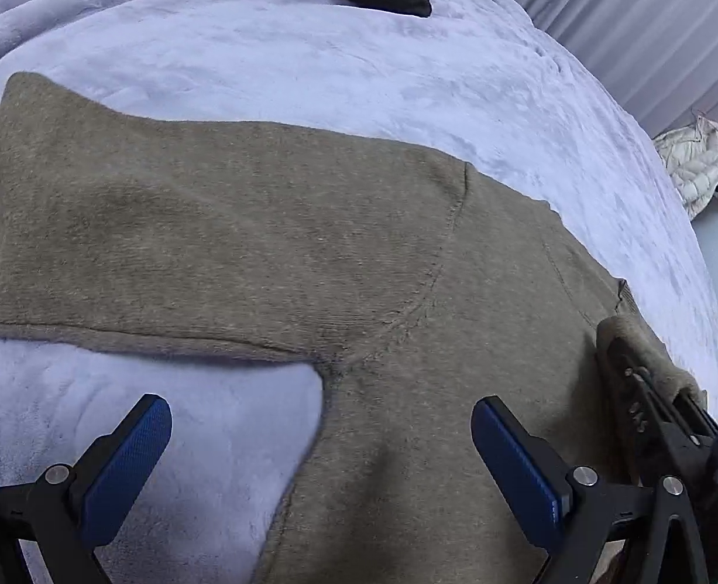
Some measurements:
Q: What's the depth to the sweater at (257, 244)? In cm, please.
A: 14.3 cm.
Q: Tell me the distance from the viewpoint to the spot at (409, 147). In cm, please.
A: 23.5 cm.
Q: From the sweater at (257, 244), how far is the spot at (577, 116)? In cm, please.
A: 68.6 cm.
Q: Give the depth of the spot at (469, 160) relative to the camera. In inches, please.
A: 11.0 in.
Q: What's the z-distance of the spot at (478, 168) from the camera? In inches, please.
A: 11.0 in.
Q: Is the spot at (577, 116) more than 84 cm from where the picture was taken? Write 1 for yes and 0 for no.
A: 0
